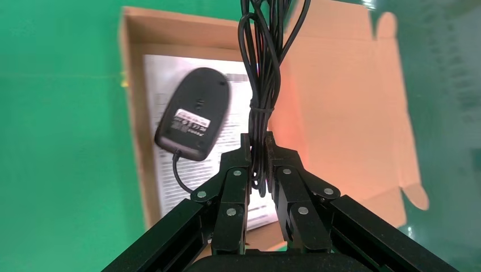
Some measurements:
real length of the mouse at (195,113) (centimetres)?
roughly 10.4 centimetres

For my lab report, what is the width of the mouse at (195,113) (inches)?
roughly 2.4 inches

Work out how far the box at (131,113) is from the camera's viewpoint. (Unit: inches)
roughly 9.3 inches

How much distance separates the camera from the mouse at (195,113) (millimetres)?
roughly 258 millimetres

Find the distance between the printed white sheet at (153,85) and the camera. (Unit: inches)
roughly 10.4 inches

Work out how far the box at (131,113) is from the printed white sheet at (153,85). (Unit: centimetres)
roughly 4.5 centimetres

